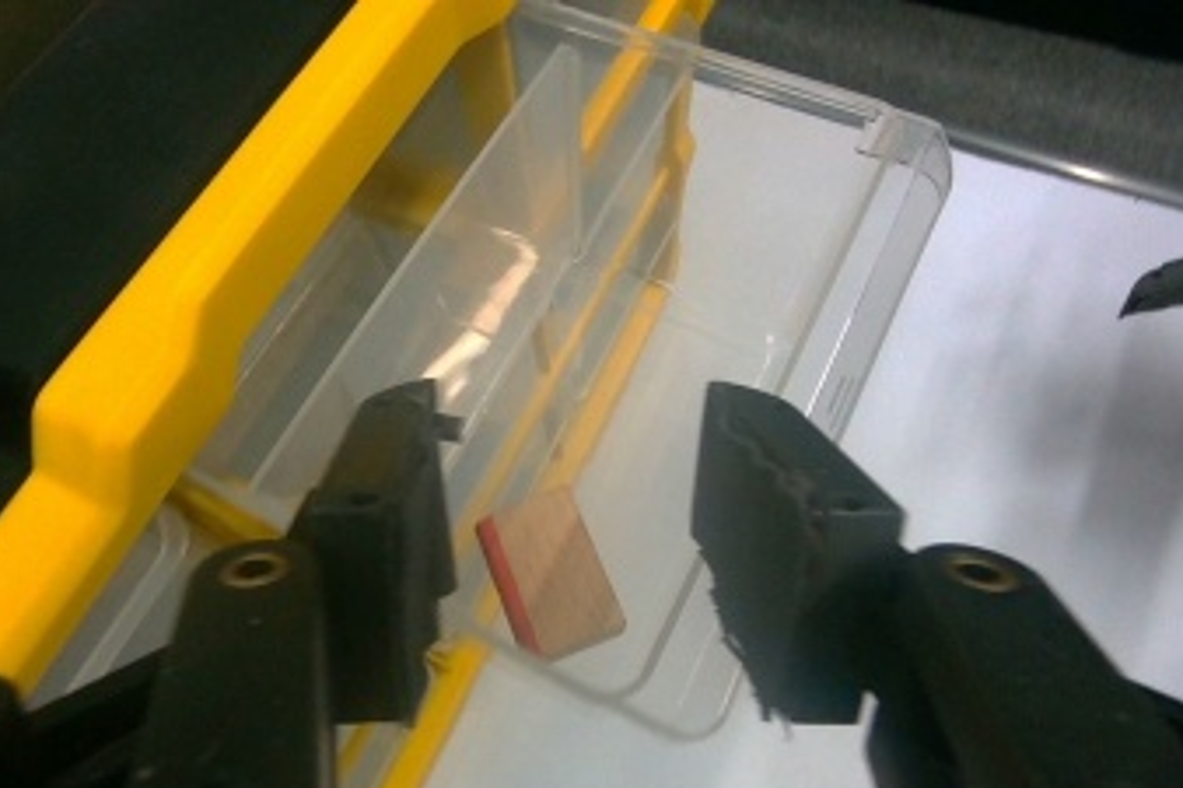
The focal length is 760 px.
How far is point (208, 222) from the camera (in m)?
0.115
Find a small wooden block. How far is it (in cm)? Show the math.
Pixel: (565, 614)
Edge pixels: (519, 511), (579, 648)
Span in the image = √((579 − 519)² + (648 − 511)²) = 150 px
Real span ≈ 3.5 cm
Depth = focal length × real span ÷ span in the image = 760 × 3.5 ÷ 150 = 17.7 cm
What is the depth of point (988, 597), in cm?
6.6
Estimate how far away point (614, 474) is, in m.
0.422
